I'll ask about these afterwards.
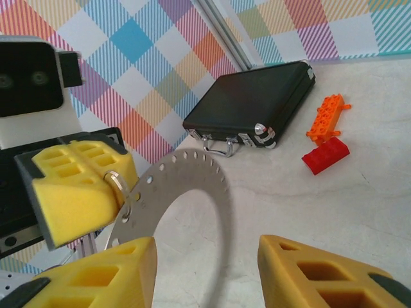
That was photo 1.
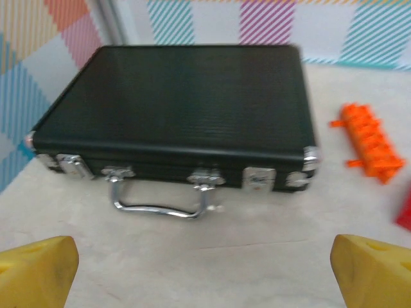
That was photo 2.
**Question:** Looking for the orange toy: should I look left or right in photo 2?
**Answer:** right

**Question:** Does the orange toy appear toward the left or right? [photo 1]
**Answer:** right

